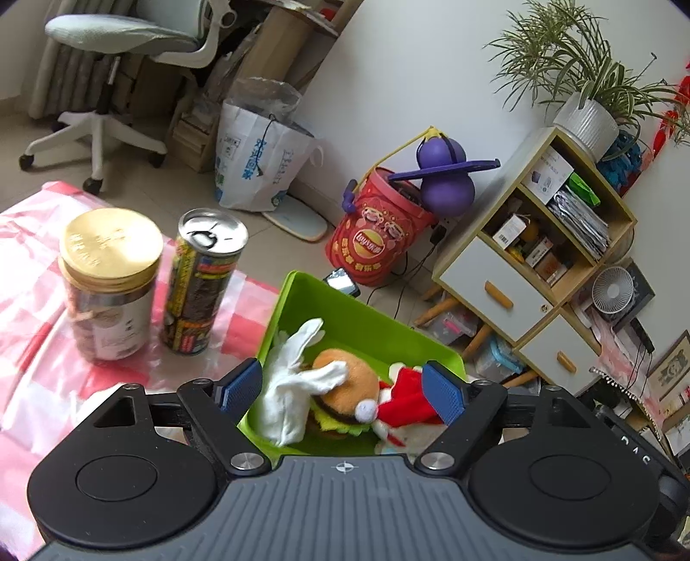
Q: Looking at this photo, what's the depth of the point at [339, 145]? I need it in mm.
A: 1135 mm
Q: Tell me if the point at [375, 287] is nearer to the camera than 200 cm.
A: Yes
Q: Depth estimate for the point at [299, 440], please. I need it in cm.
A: 22.5 cm
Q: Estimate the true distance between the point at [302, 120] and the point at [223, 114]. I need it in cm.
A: 34.9 cm
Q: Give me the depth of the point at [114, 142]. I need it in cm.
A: 90.2 cm
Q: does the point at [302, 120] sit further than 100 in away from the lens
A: No
